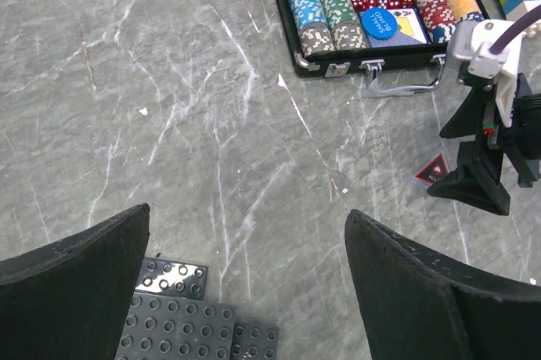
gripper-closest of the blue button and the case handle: The case handle.
